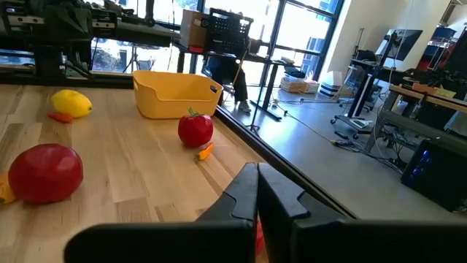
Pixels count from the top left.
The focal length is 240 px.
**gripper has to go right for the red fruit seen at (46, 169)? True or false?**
False

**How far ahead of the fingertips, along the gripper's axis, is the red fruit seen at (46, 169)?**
The red fruit seen at (46, 169) is 0.124 meters ahead.

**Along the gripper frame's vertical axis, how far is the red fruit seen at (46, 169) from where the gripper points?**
The gripper's vertical error to the red fruit seen at (46, 169), expressed in its own frame, is 0.069 meters down.

